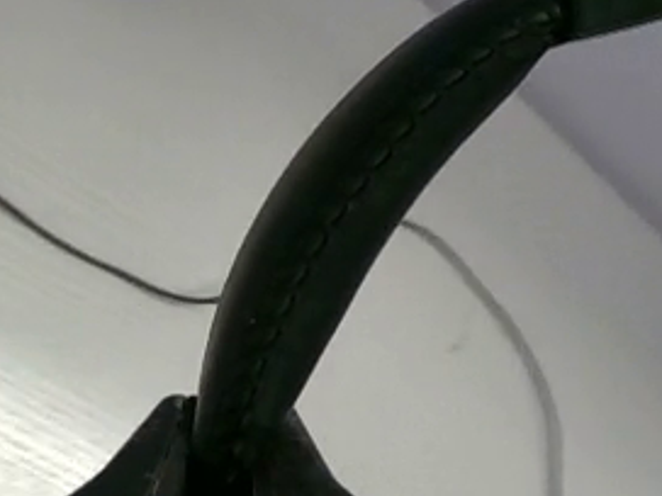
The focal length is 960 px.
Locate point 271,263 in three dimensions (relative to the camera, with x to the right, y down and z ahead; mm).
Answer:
(-7, 2, 114)

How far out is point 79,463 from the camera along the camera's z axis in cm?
37.2

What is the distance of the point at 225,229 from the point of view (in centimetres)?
45.0

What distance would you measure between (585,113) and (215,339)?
57.8cm

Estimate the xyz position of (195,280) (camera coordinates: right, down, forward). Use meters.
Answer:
(-0.062, 0.015, 0.432)

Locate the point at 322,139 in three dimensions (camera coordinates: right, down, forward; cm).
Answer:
(-0.1, -1.3, 11.6)

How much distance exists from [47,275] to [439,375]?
239 mm

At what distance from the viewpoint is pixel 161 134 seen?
1.437 feet

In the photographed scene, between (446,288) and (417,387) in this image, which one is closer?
(417,387)

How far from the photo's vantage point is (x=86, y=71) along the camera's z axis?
1.368ft

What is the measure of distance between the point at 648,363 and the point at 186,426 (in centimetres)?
61.8

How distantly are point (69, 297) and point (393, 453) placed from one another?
0.197m

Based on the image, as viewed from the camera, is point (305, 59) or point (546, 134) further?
point (546, 134)

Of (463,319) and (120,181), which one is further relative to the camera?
(463,319)

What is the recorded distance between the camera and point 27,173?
1.267 feet

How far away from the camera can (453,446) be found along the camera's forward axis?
0.528m

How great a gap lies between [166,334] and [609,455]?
0.348 m

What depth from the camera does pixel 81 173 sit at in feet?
1.325

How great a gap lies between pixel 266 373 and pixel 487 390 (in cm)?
46.1

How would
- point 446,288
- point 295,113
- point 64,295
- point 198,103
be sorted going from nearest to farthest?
point 64,295 < point 198,103 < point 295,113 < point 446,288

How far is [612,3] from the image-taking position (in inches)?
4.56

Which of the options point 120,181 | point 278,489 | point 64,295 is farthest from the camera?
point 120,181

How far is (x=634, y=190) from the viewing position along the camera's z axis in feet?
2.339
